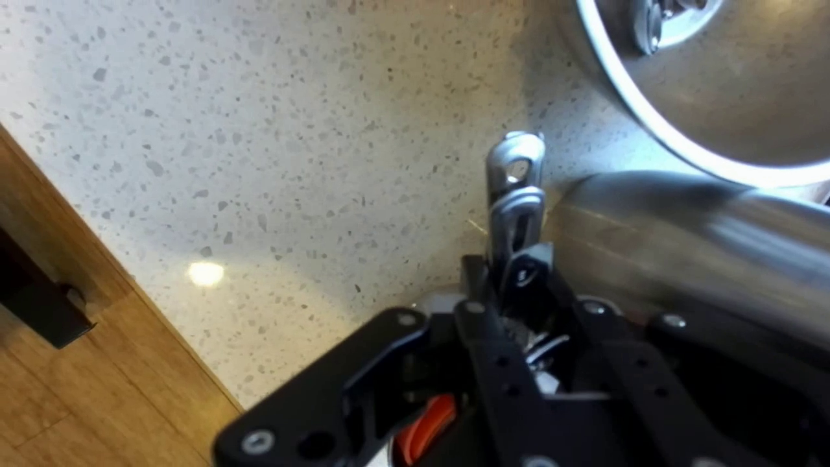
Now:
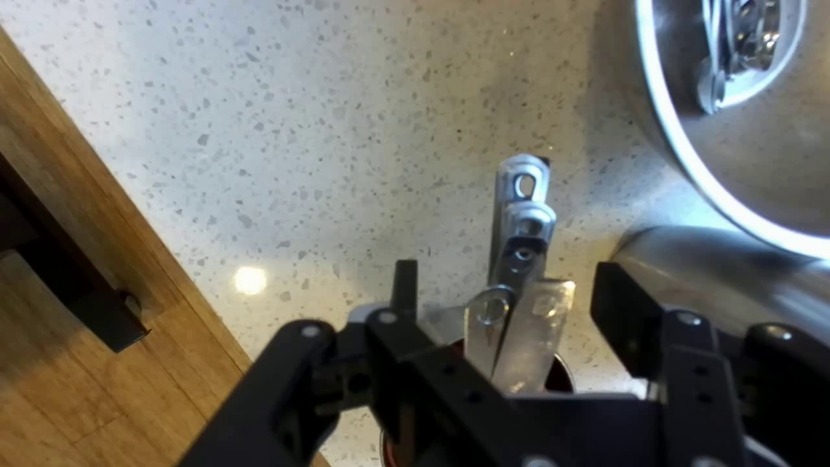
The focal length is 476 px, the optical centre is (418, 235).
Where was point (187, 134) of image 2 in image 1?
[80, 68]
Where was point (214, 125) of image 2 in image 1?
[112, 58]
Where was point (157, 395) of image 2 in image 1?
[108, 392]
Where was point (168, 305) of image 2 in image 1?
[115, 297]
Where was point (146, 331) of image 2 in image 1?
[92, 325]
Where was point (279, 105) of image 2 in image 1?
[186, 37]
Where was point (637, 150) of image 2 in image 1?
[577, 93]
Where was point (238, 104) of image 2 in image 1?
[139, 34]
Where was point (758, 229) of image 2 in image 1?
[691, 155]
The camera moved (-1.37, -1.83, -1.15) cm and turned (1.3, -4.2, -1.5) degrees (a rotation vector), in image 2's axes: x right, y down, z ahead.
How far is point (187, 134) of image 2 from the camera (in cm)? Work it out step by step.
Match in image 1: (80, 68)
Lens distortion: small
Corrected for the turn = (80, 68) rotated by (-1.3, 4.2, 1.5) degrees = (136, 80)
Shift in y = 80 − 134 = -54 px
Pixels from centre = 80 − 235 = -155 px
Depth = (focal length × move down − pixels from centre × move ahead) ÷ shift = (476 × (-1.83) − (-155) × (-1.15)) ÷ (-54) = (-871.08 − 178.25) ÷ (-54) = -1049.33 ÷ (-54) = 19.4 cm
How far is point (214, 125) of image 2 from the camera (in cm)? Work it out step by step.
Match in image 1: (112, 58)
Lens distortion: small
Corrected for the turn = (112, 58) rotated by (-1.3, 4.2, 1.5) degrees = (166, 70)
Shift in y = 70 − 125 = -55 px
Pixels from centre = 70 − 235 = -165 px
Depth = (focal length × move down − pixels from centre × move ahead) ÷ shift = (476 × (-1.83) − (-165) × (-1.15)) ÷ (-55) = (-871.08 − 189.75) ÷ (-55) = -1060.83 ÷ (-55) = 19.3 cm
